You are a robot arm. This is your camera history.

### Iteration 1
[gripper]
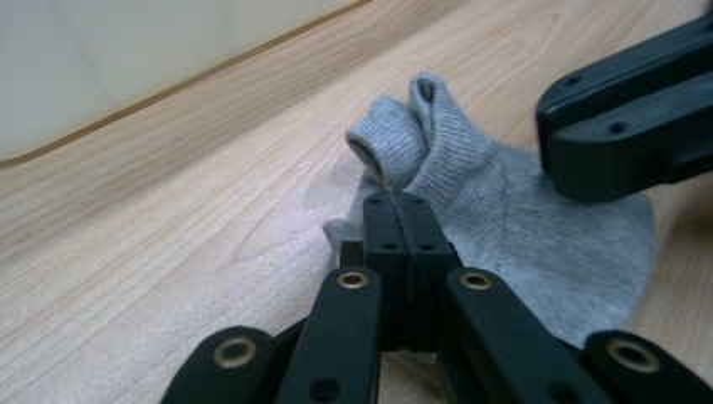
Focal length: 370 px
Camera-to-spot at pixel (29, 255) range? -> Approximately 4.5 in.
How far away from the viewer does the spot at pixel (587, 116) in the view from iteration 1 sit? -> Approximately 3.3 in.

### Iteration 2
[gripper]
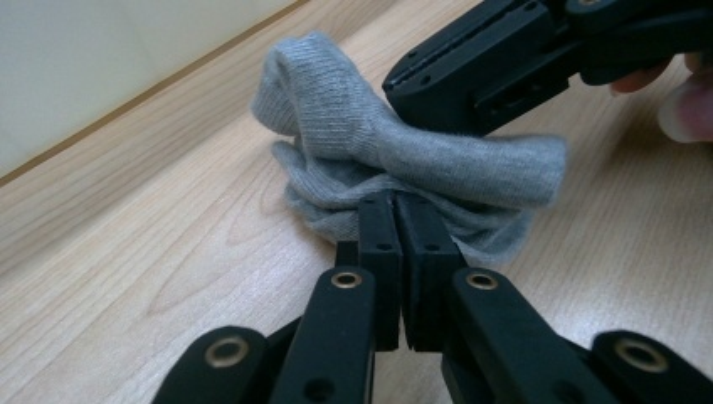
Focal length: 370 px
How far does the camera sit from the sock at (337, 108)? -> Approximately 3.4 in.
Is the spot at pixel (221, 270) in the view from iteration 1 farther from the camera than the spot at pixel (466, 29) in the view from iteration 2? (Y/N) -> Y.

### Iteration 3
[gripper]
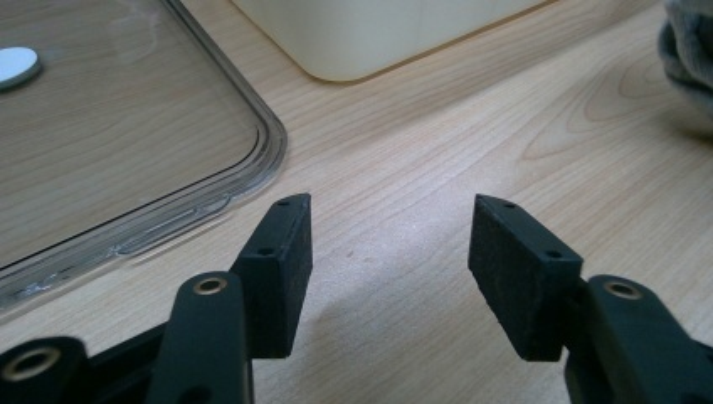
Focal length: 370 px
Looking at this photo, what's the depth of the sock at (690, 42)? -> Approximately 5.6 in.
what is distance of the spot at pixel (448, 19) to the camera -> Approximately 7.6 in.
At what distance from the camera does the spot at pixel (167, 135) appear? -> Approximately 6.6 in.
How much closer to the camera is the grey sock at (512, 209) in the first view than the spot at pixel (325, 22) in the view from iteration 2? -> 3.4 in.

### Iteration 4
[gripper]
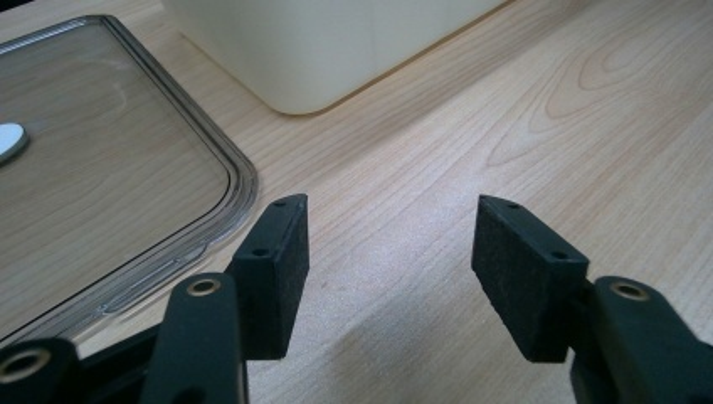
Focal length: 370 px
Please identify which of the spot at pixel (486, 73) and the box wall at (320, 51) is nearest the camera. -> The box wall at (320, 51).

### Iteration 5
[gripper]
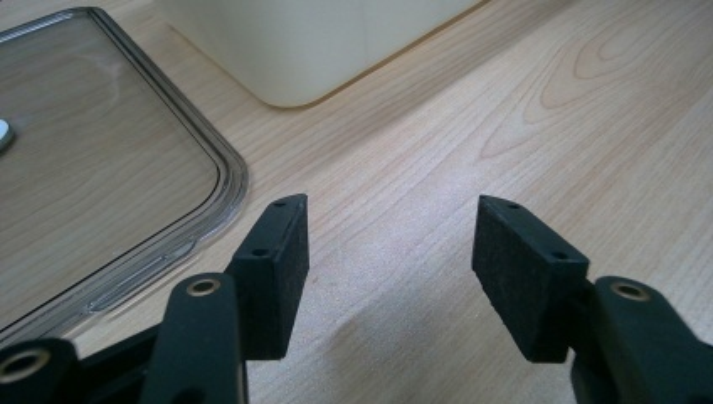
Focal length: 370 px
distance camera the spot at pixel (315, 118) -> Approximately 7.4 in.
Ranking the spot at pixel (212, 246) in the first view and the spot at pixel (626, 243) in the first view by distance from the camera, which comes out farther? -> The spot at pixel (212, 246) in the first view.
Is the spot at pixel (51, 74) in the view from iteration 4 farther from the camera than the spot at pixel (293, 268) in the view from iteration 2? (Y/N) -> Y.
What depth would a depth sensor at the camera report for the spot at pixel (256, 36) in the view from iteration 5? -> Approximately 6.3 in.
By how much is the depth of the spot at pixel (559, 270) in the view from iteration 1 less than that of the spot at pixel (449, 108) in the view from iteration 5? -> 3.2 in.
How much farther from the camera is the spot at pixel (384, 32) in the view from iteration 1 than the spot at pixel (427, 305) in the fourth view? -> 3.2 in.
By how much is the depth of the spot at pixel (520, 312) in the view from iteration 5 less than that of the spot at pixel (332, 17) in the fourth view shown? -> 3.4 in.
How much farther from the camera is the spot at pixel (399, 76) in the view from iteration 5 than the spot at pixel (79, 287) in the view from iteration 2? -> 3.4 in.
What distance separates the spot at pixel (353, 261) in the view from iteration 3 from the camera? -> Approximately 5.1 in.
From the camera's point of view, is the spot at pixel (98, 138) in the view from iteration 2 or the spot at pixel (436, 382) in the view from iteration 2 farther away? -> The spot at pixel (98, 138) in the view from iteration 2.
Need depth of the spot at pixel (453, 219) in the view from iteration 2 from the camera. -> Approximately 3.6 in.
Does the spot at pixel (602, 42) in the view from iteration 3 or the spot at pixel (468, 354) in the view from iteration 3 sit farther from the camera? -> The spot at pixel (602, 42) in the view from iteration 3.
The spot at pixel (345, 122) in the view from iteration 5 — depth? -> Approximately 7.2 in.
